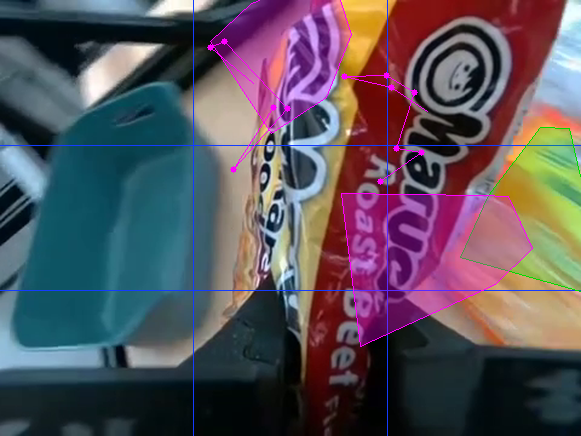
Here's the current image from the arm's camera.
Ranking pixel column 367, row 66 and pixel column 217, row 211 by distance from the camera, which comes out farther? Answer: pixel column 217, row 211
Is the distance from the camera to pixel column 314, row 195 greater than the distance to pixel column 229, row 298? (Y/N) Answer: N
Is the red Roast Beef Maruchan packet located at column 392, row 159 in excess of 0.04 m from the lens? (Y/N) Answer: Y
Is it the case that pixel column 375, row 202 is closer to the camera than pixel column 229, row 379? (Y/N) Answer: N
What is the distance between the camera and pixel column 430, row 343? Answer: 0.062 m
